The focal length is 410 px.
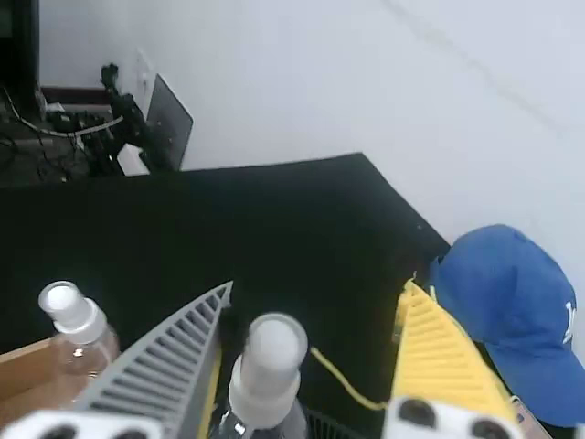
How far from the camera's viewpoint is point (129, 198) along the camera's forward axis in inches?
19.90

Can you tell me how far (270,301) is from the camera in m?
0.463

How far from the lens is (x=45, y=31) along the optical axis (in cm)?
148.9

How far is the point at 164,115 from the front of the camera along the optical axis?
1396 millimetres

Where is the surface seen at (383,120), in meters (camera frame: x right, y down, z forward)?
(0.185, -0.170, 0.753)

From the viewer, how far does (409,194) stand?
0.759m

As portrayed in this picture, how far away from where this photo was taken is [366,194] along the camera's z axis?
2.271ft

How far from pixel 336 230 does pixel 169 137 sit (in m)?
0.980

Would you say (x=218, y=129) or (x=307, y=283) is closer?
(x=307, y=283)

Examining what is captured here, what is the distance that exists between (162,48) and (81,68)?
1.781ft

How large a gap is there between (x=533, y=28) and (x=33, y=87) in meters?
1.624

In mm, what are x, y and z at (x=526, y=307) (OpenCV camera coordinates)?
(308, 117, 522)

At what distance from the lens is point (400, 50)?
695 millimetres

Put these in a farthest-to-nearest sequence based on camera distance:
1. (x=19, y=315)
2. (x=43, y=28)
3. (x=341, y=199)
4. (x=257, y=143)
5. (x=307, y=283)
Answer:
1. (x=43, y=28)
2. (x=257, y=143)
3. (x=341, y=199)
4. (x=307, y=283)
5. (x=19, y=315)

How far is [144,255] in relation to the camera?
0.448 metres

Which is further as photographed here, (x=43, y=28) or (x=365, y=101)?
(x=43, y=28)

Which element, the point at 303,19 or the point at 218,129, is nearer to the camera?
the point at 303,19

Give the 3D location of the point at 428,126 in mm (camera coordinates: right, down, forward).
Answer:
(244, -146, 694)

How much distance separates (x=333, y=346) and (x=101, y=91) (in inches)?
63.96

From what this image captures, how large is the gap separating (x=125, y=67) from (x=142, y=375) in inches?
64.19

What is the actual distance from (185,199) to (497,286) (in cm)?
41.6

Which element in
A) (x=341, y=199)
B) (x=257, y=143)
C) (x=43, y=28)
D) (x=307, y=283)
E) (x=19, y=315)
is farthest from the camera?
(x=43, y=28)

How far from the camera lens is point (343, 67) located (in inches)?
30.95
